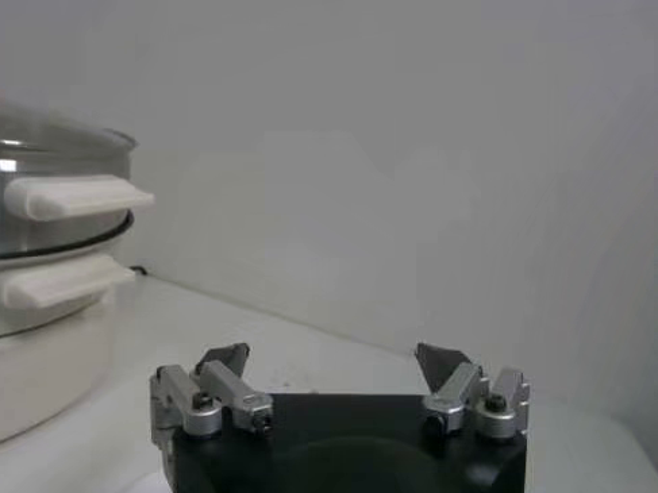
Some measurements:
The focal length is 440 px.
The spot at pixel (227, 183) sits 59.6 cm from the camera.
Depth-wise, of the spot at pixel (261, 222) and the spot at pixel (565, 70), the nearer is the spot at pixel (565, 70).
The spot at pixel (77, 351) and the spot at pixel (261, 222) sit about 29.2 cm from each other.
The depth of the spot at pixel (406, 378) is 51.7 cm.
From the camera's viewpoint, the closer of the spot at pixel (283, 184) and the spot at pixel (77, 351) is the spot at pixel (77, 351).
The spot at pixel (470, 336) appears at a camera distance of 53.7 cm.
